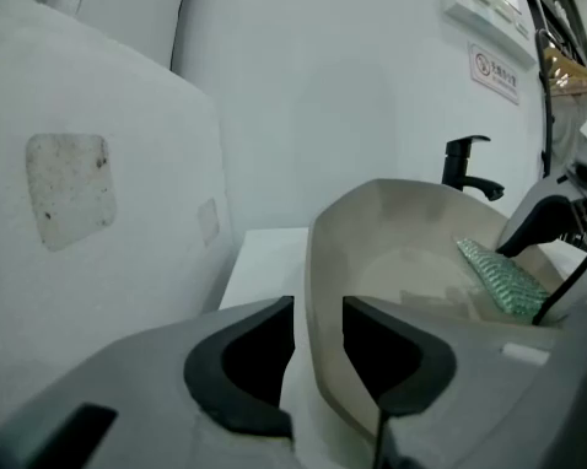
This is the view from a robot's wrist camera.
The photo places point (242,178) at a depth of 12.6 inches.
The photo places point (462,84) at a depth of 9.2 inches.
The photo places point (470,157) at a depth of 12.1 inches.
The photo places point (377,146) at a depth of 11.8 inches.
